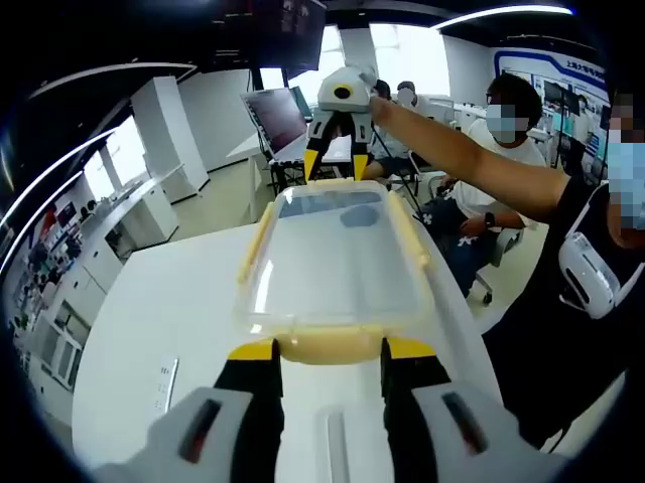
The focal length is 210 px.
Question: Which of the spot at (234,344) and the spot at (189,187) is at the greater distance from the camera?
Answer: The spot at (189,187)

Question: If you measured from the camera, would the spot at (319,152) or the spot at (393,186) be closer?
Answer: The spot at (319,152)

Question: Could you estimate how far the spot at (185,243) is from the camera? (in centimetres) Spell it out.
Answer: Sixty-five centimetres

Question: The spot at (326,180) closer than 17 centimetres to the lens? Write 1 for yes and 0 for no.
Answer: 0

